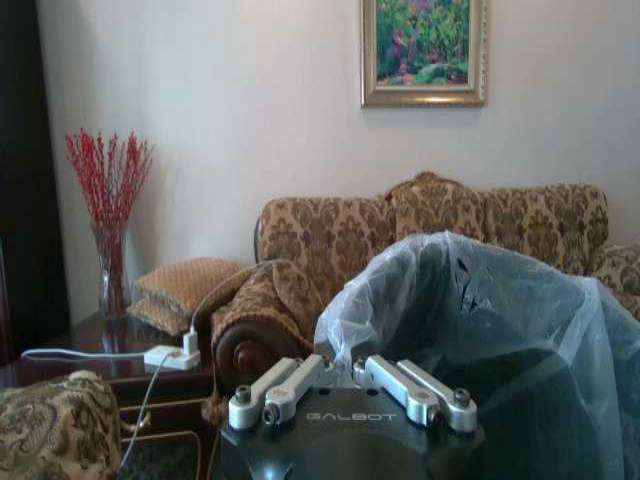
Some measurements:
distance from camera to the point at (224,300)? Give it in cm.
154.8 centimeters
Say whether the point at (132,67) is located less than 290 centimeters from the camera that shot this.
yep
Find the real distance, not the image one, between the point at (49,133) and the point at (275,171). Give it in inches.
50.6 inches
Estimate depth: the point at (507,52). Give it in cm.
214.2 centimeters
